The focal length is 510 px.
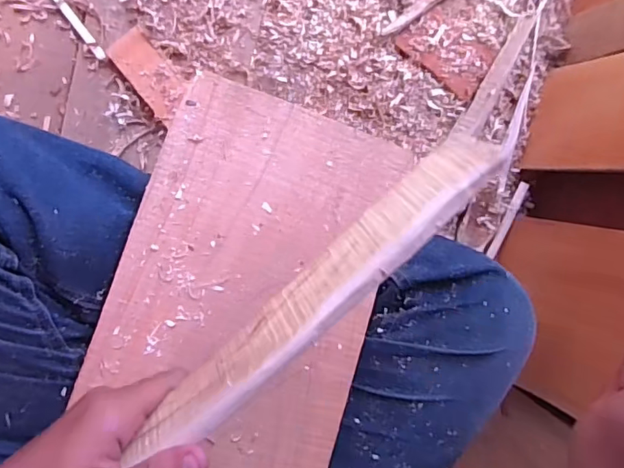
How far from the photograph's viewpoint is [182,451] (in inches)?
9.17

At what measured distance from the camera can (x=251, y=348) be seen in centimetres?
24.0

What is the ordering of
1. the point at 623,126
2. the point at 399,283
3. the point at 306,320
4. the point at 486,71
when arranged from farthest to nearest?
the point at 486,71
the point at 623,126
the point at 399,283
the point at 306,320

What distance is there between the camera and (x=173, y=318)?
37.5 cm

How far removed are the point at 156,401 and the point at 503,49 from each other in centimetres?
53.4

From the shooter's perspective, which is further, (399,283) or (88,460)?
(399,283)

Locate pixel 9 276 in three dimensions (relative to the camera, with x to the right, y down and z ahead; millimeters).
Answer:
(-200, 28, 323)

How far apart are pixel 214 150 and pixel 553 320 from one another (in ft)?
1.24

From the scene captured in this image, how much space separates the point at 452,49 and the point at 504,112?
0.316 ft

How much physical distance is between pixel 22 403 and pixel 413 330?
0.998 feet

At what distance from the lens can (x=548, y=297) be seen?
0.54 metres

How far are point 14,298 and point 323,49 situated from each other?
405 millimetres

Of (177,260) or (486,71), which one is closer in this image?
(177,260)

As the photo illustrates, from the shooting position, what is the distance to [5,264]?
1.044 feet

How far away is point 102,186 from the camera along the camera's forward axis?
0.39 metres

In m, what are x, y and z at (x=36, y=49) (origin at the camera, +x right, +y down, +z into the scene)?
(-0.286, -0.191, 0.513)

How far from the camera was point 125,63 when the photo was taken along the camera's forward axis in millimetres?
521

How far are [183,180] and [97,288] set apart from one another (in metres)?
0.10

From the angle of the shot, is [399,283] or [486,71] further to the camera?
[486,71]

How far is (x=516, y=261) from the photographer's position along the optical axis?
58.1cm

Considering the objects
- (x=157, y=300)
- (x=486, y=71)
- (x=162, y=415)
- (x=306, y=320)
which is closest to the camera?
(x=306, y=320)

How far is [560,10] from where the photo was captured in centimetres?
62.2

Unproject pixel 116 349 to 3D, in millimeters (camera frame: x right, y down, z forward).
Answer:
(-143, 85, 362)
